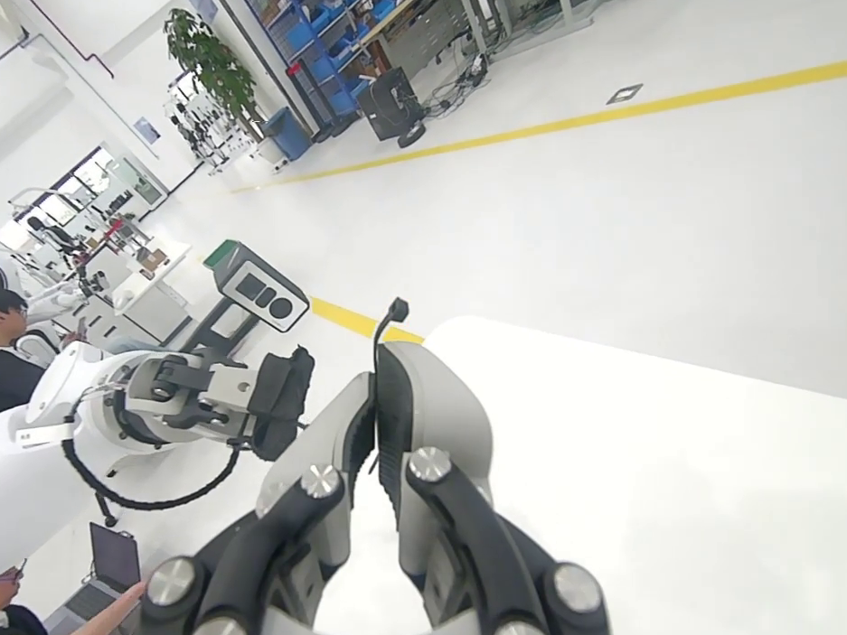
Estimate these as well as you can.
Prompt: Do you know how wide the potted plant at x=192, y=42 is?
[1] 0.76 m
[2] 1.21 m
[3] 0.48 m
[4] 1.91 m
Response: [3]

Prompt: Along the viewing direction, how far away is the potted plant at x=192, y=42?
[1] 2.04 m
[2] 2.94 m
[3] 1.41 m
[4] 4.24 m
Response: [4]

